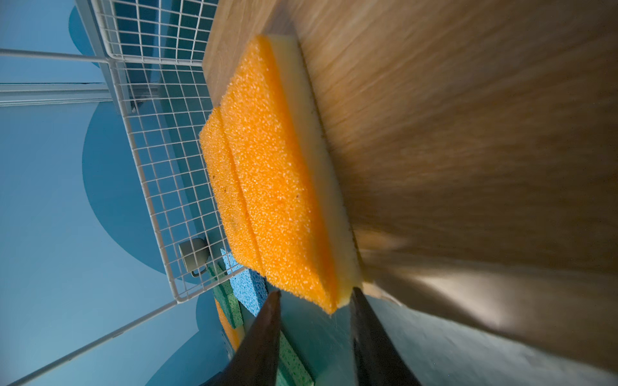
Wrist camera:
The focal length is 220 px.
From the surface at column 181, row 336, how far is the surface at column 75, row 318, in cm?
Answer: 25.6 centimeters
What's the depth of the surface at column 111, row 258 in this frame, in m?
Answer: 0.558 meters
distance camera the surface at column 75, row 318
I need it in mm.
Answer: 525 millimeters
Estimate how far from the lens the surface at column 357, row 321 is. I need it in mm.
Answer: 80 millimeters
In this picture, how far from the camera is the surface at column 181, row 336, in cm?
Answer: 65.8 centimeters
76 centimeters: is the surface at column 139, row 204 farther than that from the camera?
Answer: No
